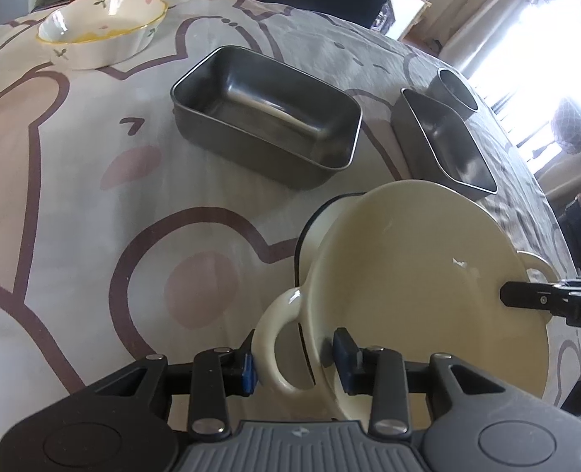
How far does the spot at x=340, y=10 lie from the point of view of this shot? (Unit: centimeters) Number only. 81.8
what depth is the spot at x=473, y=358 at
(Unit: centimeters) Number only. 17.9
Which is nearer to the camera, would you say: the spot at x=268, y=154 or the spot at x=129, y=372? spot at x=129, y=372
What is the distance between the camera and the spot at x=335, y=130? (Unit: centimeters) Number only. 26.4
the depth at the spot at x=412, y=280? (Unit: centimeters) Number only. 19.0
